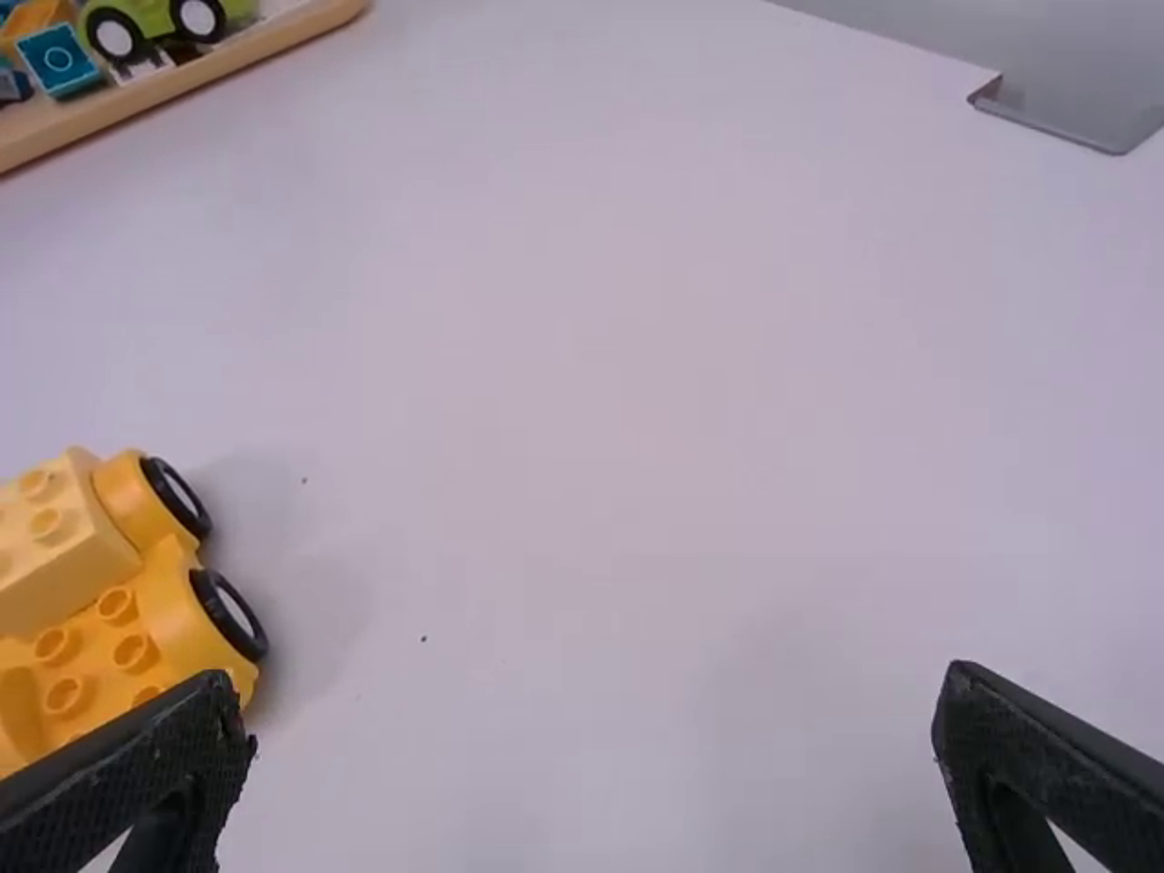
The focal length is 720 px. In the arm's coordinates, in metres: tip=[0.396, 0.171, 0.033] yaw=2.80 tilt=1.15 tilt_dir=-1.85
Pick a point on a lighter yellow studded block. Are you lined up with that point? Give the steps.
Lighter yellow studded block: pixel (53, 535)
Where the gripper would land if lowered vertically: (636, 821)
Error right in the image ≈ -0.130 m
Error up in the image ≈ 0.055 m
Image right, in the arm's axes = (cos(yaw), sin(yaw)) = (cos(2.80), sin(2.80)) = (-0.942, 0.335)
Image up, in the arm's axes = (-sin(yaw), cos(yaw)) = (-0.335, -0.942)
Move = error right × image right + error up × image up = -0.130 × (-0.942, 0.335) + 0.055 × (-0.335, -0.942) = (0.104, -0.095) m
New position = tip + move = (0.396, 0.171) + (0.104, -0.095) = (0.500, 0.076) m
Length of the move = √(0.104² + (-0.095)²) = 0.141 m
Lined up (within 0.02 m)? 0.141 ≥ 0.02, so no
